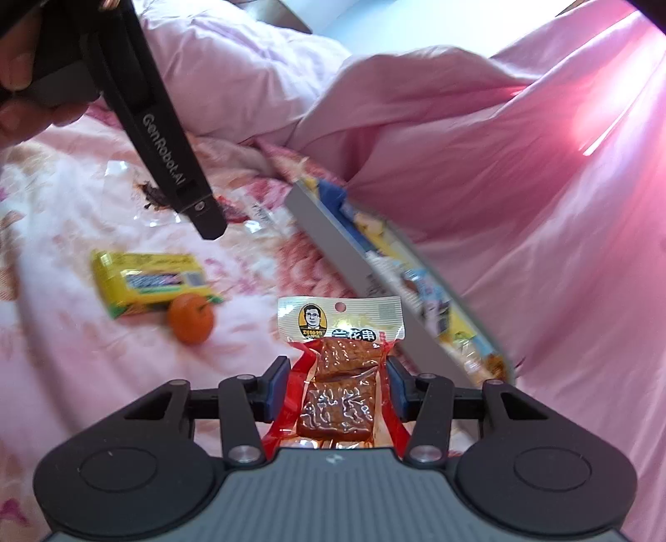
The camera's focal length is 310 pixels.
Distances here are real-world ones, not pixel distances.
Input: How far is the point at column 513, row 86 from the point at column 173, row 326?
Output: 69.4cm
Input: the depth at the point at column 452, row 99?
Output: 50.0cm
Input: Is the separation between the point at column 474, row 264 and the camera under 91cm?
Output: yep
